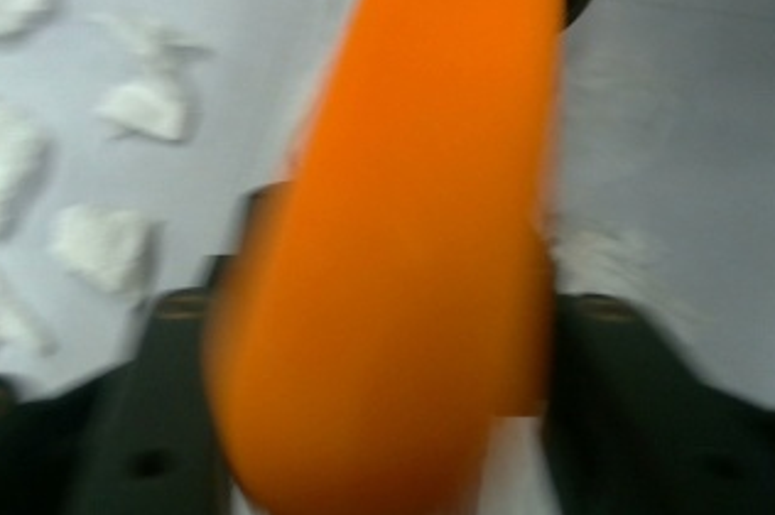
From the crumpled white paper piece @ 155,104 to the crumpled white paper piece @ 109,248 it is 5.8 cm.
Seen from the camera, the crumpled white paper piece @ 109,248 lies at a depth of 18.7 cm.
